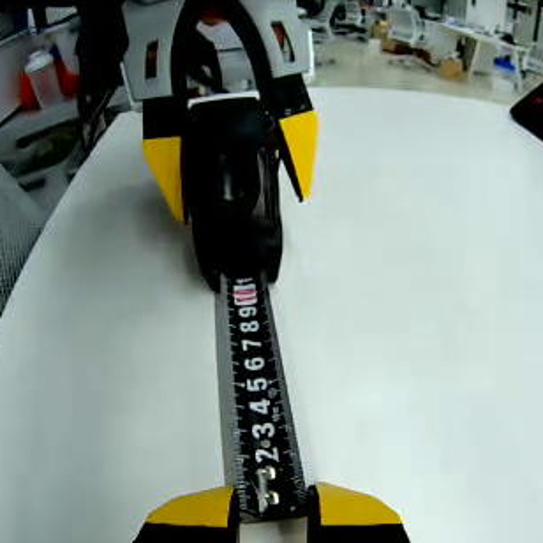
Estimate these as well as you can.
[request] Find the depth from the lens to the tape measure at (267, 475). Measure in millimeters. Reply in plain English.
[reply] The tape measure at (267, 475) has a depth from the camera of 120mm.
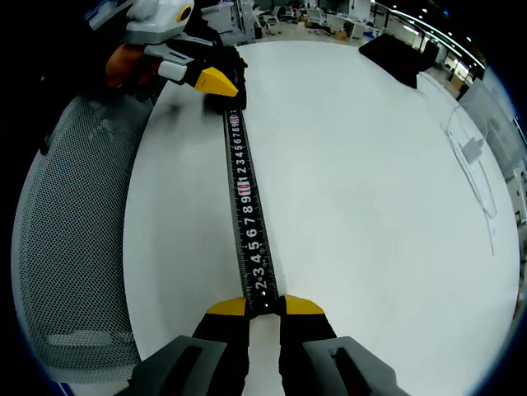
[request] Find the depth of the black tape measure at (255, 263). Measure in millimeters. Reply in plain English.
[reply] The black tape measure at (255, 263) has a depth from the camera of 115mm.
